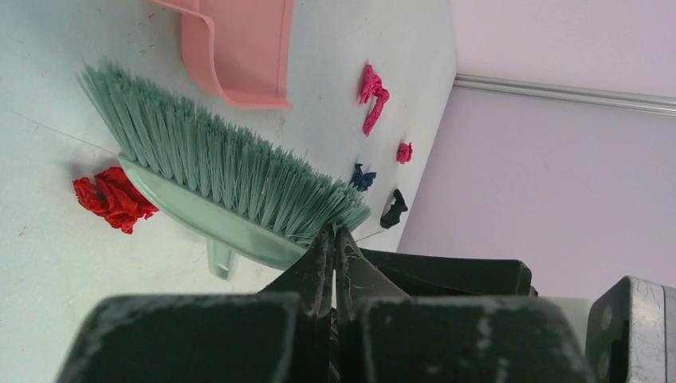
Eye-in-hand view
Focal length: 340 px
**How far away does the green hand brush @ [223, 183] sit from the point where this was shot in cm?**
16.3 cm

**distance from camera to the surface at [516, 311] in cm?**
3.4 cm

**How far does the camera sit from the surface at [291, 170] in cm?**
15.1 cm

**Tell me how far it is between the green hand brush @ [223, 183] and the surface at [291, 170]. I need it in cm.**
3.7 cm

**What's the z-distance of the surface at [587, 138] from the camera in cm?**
80.5 cm

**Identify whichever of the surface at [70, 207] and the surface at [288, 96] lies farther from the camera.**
the surface at [288, 96]

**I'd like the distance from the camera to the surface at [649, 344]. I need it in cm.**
11.2 cm

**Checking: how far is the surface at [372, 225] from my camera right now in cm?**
67.4 cm

